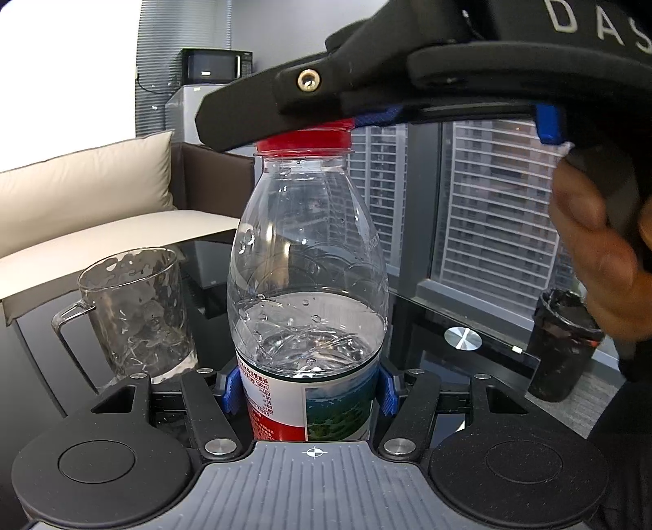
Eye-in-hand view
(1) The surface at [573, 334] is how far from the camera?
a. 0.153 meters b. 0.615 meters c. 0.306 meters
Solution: b.
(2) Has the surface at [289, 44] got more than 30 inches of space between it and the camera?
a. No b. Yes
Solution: b.
